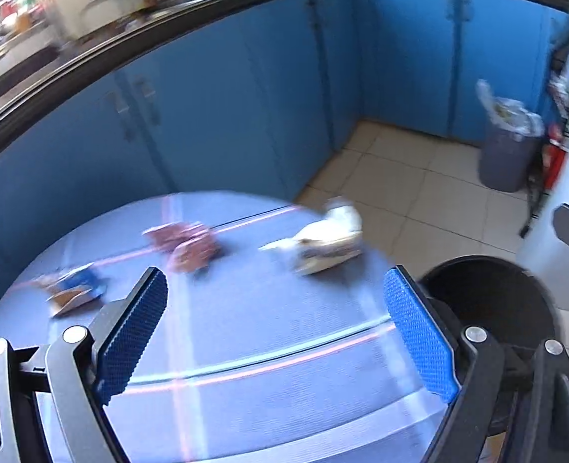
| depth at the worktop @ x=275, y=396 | 214 millimeters |
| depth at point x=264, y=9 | 667 millimeters |
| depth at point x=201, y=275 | 299 millimeters |
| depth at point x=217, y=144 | 731 millimeters |
